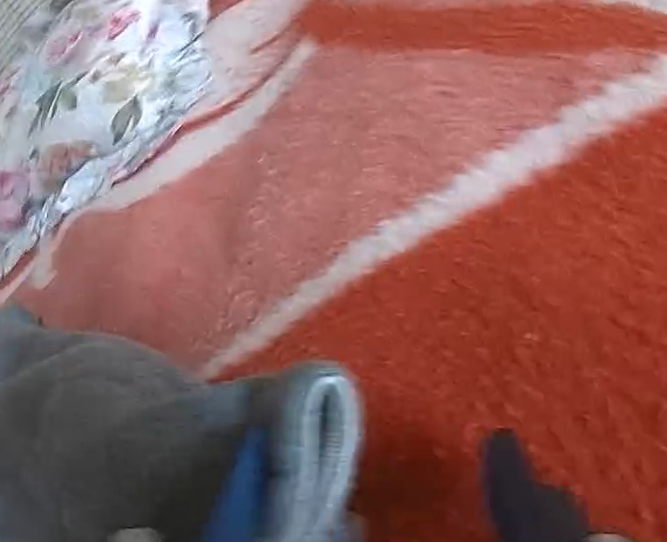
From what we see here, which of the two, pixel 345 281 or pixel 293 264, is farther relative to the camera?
pixel 293 264

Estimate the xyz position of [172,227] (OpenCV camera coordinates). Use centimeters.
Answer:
(-10.7, -3.0, 35.4)

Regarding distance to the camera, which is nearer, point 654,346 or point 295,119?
point 654,346

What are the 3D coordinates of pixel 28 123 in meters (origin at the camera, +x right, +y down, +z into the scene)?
(-0.330, -0.162, 0.512)

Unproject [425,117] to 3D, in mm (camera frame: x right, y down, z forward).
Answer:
(39, -68, 231)

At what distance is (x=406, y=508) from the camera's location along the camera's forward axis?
0.14 m

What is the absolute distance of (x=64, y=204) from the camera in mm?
491

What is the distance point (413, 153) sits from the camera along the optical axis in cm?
22.3

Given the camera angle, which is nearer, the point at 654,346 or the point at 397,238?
the point at 654,346

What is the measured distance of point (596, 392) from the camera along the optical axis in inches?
4.81

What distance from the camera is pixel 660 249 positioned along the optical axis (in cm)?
13.2

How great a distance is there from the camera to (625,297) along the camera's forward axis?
130 millimetres

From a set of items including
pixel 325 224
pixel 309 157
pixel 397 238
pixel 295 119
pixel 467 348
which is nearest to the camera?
pixel 467 348

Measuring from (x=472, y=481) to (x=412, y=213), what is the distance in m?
0.11

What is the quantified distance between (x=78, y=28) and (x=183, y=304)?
383 mm

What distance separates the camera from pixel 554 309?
0.14 metres

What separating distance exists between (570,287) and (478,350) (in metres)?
0.03

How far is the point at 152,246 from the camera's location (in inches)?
14.03

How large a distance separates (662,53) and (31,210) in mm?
596

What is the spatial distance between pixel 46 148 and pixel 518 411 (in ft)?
1.69

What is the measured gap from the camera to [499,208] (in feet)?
0.59

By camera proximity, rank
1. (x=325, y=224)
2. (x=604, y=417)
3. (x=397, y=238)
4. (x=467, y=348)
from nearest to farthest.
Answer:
(x=604, y=417) → (x=467, y=348) → (x=397, y=238) → (x=325, y=224)

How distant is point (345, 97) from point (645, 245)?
0.19 m
